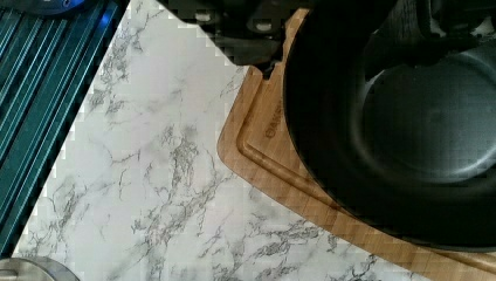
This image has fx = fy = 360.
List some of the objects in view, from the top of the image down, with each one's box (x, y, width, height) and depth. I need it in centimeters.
1. dark green drying rack: [0, 0, 128, 259], 41.8 cm
2. black frying pan: [284, 0, 212, 252], 23.8 cm
3. wooden cutting board: [218, 9, 278, 272], 27.7 cm

